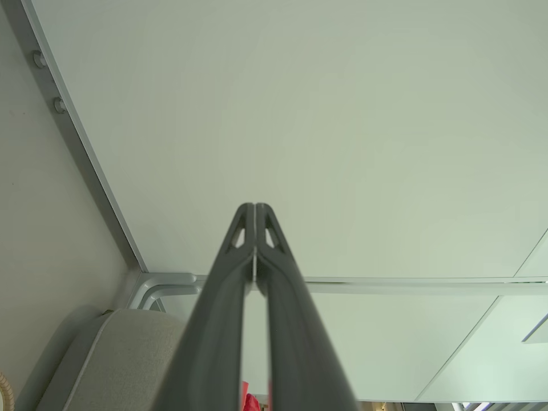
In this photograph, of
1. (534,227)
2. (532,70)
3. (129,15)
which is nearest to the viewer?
(129,15)

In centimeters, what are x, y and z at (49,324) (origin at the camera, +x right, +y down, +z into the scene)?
(-51.0, 27.4, 58.0)

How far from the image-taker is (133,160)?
2.081 ft

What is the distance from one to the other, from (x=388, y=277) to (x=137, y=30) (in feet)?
2.95

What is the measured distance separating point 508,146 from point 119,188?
2.915ft

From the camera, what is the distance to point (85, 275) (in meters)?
0.70

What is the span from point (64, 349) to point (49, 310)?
12.1cm

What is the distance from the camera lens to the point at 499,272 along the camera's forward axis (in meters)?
0.84

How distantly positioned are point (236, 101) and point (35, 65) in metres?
0.45

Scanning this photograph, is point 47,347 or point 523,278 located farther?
point 523,278

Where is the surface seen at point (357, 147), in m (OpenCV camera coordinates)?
(0.176, -0.124, 0.606)

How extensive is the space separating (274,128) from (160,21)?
29.0cm

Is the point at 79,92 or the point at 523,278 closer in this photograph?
the point at 79,92

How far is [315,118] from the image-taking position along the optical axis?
567 mm

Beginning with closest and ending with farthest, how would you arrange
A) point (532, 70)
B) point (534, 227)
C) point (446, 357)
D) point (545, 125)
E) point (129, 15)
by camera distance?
point (129, 15) → point (532, 70) → point (545, 125) → point (534, 227) → point (446, 357)

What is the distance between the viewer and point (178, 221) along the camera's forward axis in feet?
2.48

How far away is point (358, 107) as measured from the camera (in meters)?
0.55

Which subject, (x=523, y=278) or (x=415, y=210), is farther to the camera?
(x=523, y=278)

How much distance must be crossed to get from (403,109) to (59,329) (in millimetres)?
901

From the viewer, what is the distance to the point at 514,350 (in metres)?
1.10

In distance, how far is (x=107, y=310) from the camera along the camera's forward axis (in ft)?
2.62

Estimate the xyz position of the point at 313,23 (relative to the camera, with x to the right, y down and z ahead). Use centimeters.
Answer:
(6.8, -30.9, 46.3)

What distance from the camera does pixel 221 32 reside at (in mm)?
471
